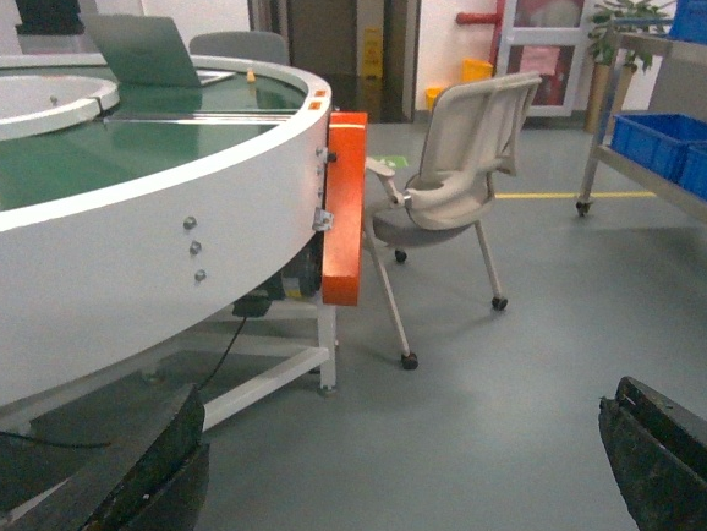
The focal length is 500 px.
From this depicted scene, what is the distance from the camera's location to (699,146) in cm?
194.0

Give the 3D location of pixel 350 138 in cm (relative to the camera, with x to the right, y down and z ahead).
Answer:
(-0.6, -27.6, 108.8)

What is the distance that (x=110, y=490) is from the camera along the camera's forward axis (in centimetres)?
6.9

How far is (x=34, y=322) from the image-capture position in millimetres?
621

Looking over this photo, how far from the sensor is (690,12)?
2020mm

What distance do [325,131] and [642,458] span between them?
3.470 ft

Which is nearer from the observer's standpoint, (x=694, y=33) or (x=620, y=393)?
(x=620, y=393)

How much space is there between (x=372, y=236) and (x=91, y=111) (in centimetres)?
80.0

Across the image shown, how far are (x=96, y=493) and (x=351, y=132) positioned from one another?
1.069 meters

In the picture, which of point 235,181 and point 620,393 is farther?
point 235,181

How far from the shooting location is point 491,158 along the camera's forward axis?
143.8 cm

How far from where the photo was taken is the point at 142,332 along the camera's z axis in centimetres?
72.6

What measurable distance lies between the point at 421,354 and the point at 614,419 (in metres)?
1.582

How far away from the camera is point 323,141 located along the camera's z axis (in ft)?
3.494

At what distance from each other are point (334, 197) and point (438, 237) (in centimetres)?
52.5

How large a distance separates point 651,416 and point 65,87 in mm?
1685

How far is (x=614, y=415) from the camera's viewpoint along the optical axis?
99 millimetres

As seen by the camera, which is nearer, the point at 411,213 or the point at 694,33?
the point at 411,213

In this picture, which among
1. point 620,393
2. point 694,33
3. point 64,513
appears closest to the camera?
point 64,513

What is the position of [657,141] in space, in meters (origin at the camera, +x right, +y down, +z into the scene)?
(1.270, -0.521, 2.038)

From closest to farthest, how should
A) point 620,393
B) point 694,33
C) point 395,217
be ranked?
point 620,393 < point 395,217 < point 694,33

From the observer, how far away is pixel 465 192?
1.496 meters

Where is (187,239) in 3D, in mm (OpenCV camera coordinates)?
(-243, -38, 733)
